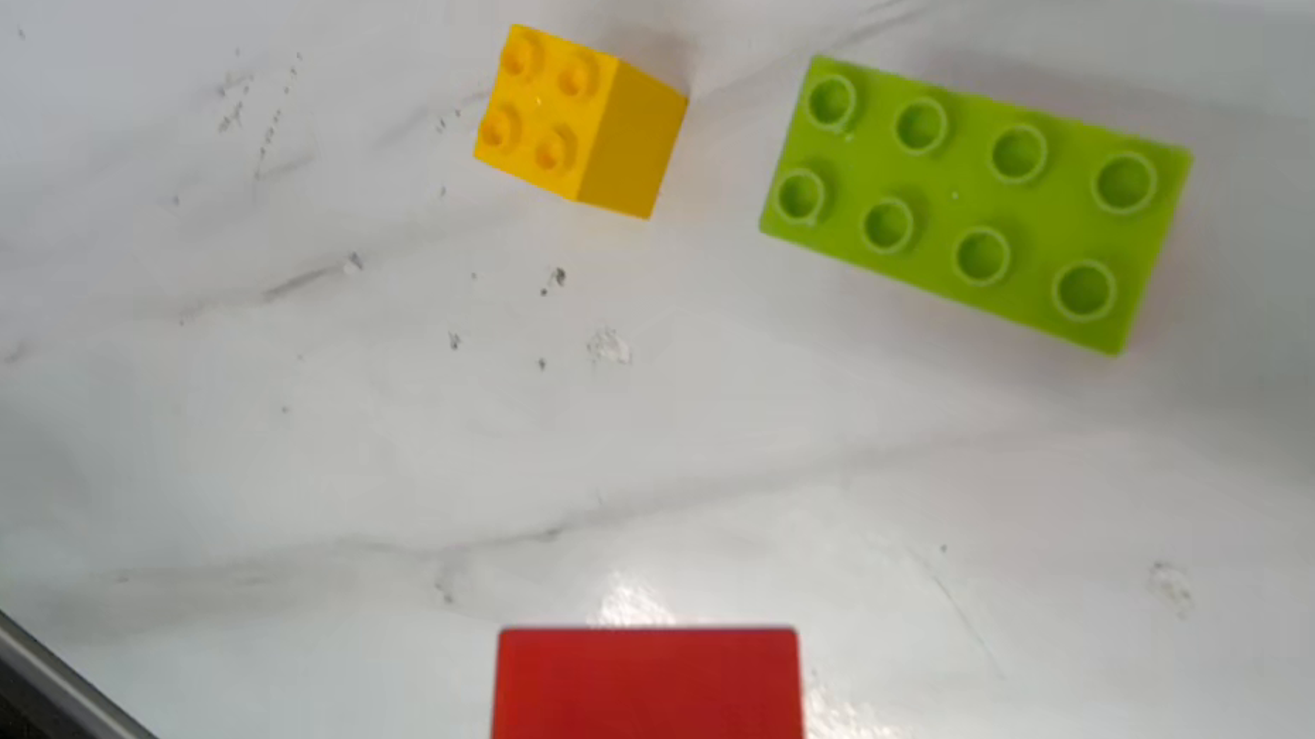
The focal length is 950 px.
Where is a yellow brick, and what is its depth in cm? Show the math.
Position in the image: (577, 130)
Edges: (492, 94), (671, 153)
Size in the image = sqrt((671 - 492)^2 + (153 - 94)^2) = 188 px
True size: about 4.5 cm
Depth = focal length * true size / size in the image = 950 * 4.5 / 188 = 22.7 cm
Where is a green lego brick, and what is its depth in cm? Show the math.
Position in the image: (1010, 207)
Edges: (789, 132), (1159, 256)
Size in the image = sqrt((1159 - 789)^2 + (256 - 132)^2) = 390 px
True size: about 6.3 cm
Depth = focal length * true size / size in the image = 950 * 6.3 / 390 = 15.3 cm
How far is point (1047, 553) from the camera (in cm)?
20.4
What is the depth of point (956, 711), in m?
0.213
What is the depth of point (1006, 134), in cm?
15.1
